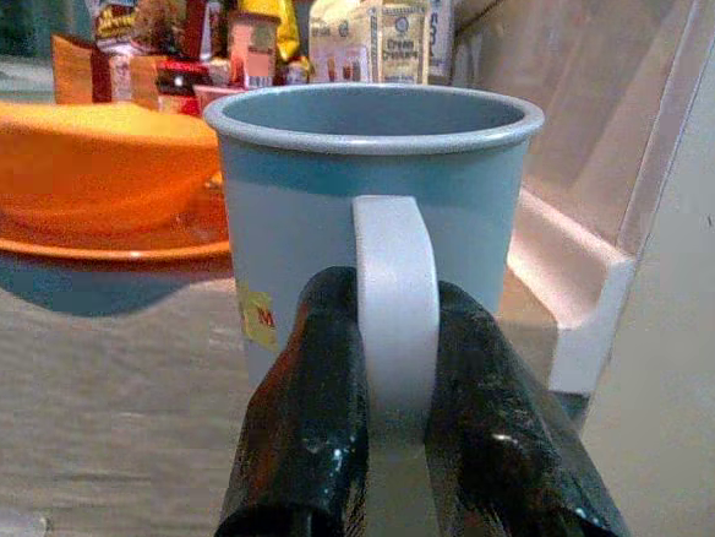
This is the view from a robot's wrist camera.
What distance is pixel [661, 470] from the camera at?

10.3 inches.

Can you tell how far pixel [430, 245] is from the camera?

3.2 inches.

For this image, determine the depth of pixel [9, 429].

10.4 inches.

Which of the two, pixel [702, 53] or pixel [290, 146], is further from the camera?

Pixel [702, 53].

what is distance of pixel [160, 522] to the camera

11.6 inches.

